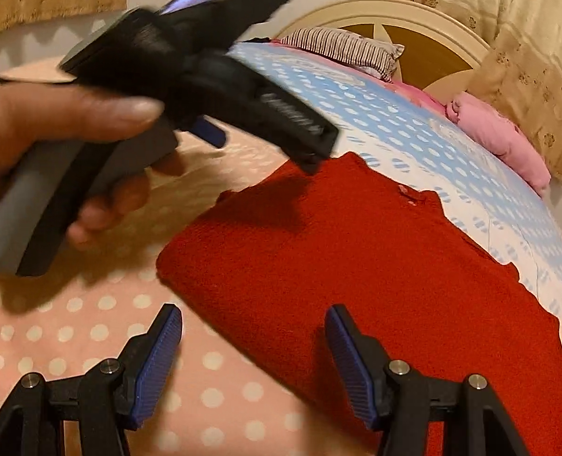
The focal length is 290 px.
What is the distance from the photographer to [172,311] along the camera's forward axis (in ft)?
0.35

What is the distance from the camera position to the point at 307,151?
0.14m

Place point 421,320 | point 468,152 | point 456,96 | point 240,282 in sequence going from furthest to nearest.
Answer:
1. point 456,96
2. point 468,152
3. point 421,320
4. point 240,282

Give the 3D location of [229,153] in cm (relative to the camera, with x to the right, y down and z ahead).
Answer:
(-4.8, -7.2, 27.0)

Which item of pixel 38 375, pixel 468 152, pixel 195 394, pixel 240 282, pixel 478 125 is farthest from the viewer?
pixel 478 125

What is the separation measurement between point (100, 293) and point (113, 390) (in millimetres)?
85

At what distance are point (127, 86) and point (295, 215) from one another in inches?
5.27

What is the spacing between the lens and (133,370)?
6.8 cm

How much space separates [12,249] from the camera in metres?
0.08

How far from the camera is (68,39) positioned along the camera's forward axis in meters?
0.97

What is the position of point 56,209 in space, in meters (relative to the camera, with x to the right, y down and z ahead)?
(-0.097, -0.009, 0.098)

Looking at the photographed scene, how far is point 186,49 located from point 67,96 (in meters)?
0.05

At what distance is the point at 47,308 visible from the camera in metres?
0.11

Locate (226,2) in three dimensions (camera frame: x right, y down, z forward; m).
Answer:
(-0.022, -0.105, 0.101)

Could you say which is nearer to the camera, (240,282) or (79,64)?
(79,64)

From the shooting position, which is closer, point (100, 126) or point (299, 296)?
point (100, 126)

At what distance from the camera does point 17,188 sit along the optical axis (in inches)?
3.14

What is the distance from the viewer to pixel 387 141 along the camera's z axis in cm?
46.0

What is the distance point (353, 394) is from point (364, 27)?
1.86m

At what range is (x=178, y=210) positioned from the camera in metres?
0.19

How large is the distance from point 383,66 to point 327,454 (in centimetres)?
153.7

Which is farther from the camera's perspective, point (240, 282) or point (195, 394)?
point (240, 282)

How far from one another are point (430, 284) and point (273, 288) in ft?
0.44
